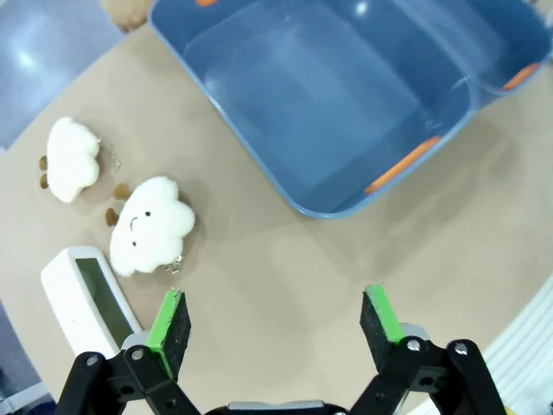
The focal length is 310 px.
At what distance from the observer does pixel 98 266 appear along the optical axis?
0.292 meters

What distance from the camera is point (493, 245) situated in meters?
0.302

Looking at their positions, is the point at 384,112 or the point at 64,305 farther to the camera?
the point at 384,112

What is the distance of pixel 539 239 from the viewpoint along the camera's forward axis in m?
0.299

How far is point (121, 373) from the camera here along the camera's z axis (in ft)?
0.283

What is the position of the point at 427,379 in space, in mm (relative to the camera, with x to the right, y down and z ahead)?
(54, 60, 91)

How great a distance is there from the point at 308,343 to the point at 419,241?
0.158m

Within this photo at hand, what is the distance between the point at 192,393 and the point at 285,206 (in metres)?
0.232

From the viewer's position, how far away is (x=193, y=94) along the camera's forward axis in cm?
33.2

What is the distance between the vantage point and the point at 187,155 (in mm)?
325

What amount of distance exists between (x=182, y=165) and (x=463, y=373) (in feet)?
1.021

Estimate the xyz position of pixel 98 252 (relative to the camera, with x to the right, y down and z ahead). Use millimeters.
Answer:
(-197, 44, 307)

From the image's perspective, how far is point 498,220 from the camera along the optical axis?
11.99 inches

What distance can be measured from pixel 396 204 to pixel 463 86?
140mm

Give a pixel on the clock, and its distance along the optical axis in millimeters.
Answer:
(91, 303), 247 millimeters

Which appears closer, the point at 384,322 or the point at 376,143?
the point at 384,322

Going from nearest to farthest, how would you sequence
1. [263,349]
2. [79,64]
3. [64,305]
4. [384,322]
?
[384,322], [64,305], [263,349], [79,64]

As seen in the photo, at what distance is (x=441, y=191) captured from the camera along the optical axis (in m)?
0.311
